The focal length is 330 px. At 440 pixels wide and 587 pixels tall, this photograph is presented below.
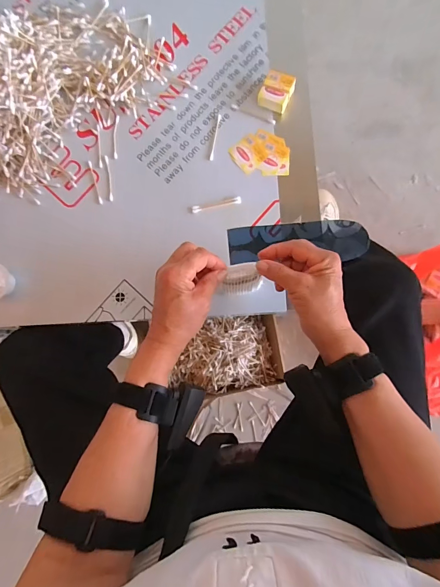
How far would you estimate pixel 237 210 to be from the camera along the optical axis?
1.573 ft

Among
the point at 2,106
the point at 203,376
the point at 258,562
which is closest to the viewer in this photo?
the point at 258,562

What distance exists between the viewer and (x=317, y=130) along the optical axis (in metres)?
0.947

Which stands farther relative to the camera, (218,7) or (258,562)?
(218,7)

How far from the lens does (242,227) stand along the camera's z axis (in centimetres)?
47.8

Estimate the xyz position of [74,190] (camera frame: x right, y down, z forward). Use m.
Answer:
(-0.222, -0.158, 0.506)

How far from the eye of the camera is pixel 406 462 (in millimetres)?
276

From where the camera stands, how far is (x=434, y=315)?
742 mm

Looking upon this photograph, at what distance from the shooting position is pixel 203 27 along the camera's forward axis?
1.715 feet

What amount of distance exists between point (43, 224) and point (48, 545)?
412mm

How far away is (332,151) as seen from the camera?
0.950 m

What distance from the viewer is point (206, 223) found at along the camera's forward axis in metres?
0.482

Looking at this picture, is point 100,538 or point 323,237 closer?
point 100,538

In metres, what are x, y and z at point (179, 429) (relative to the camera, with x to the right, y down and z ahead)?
(-0.043, 0.146, 0.357)

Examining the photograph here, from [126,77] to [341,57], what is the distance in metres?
0.708

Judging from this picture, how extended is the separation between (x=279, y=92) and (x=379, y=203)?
572mm

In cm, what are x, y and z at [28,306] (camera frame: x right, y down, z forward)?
(-30.0, 2.0, 52.2)

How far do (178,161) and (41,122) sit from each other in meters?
0.212

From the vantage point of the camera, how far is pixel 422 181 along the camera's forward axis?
0.916m

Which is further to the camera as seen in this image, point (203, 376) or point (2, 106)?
point (203, 376)

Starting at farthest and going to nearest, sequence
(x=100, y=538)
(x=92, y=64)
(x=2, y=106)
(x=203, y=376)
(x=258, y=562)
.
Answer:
(x=203, y=376) → (x=92, y=64) → (x=2, y=106) → (x=100, y=538) → (x=258, y=562)

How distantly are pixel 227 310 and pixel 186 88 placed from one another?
0.345 meters

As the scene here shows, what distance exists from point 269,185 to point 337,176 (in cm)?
56.6
